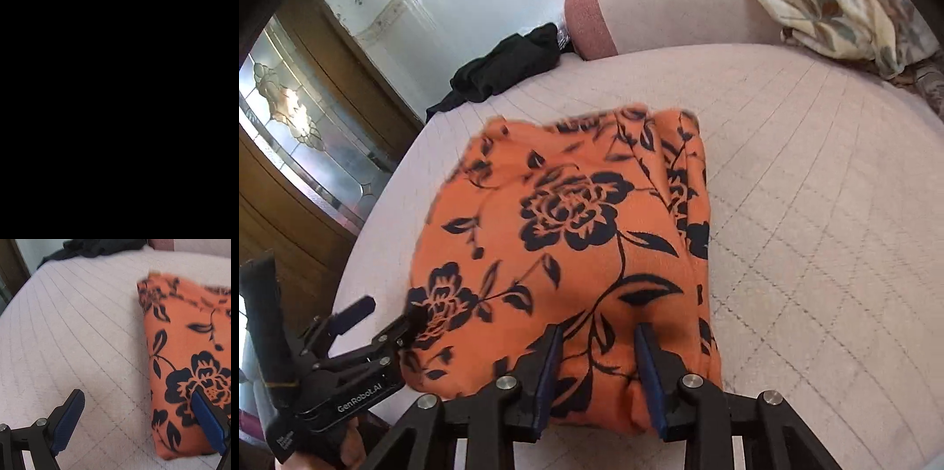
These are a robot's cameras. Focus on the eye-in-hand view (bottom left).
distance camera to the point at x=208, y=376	12 cm
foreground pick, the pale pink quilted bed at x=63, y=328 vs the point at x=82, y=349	the point at x=82, y=349
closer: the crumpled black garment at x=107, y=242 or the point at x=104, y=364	the point at x=104, y=364
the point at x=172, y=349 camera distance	14 cm
